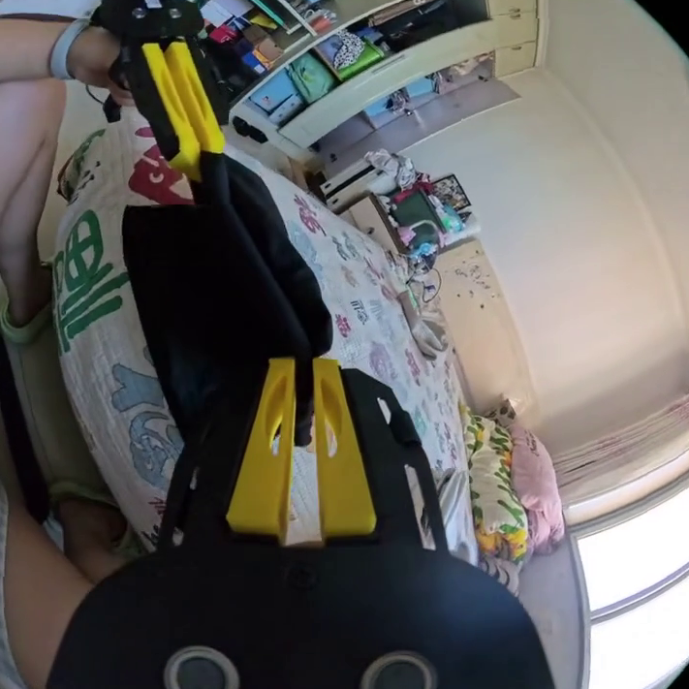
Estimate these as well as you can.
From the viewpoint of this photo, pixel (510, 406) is 2.13m away.
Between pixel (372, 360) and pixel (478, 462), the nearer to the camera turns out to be pixel (372, 360).
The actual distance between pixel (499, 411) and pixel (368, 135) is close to 2.89m.
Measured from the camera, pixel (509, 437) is 1.70m away.
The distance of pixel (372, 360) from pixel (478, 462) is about 1.26m.
